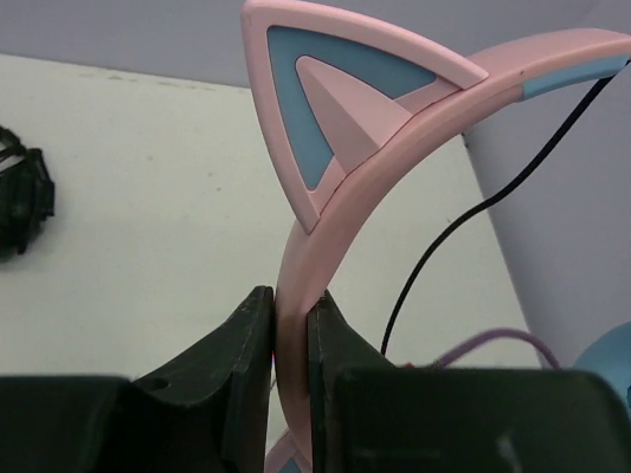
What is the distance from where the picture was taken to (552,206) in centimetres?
84.5

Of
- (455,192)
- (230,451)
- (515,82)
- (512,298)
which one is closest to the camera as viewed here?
(230,451)

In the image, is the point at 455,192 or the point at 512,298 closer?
the point at 512,298

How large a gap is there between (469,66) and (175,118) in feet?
2.265

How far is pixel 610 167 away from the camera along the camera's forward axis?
0.753 m

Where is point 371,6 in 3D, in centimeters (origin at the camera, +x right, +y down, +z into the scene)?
(8.4, -34.9, 70.6)

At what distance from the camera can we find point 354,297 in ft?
2.337

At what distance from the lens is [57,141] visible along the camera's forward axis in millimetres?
628

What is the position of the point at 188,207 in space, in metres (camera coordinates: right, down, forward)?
(-0.183, -0.042, 0.666)

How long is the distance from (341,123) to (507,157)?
933 mm

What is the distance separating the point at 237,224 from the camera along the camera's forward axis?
68.6cm

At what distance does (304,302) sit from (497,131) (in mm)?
959

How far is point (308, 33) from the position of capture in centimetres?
9.3

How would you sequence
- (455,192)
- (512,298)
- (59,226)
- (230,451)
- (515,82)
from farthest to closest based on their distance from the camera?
(455,192)
(512,298)
(59,226)
(515,82)
(230,451)

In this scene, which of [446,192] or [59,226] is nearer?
[59,226]

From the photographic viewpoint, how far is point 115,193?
63.0 centimetres

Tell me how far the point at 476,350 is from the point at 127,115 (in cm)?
66.6

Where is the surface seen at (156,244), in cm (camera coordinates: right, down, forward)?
(-21.5, 1.1, 62.2)

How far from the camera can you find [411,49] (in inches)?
3.71

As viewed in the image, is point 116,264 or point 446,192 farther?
point 446,192

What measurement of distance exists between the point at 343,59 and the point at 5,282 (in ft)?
1.887

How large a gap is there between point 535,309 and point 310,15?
2.930ft

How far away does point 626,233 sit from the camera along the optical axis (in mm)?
726
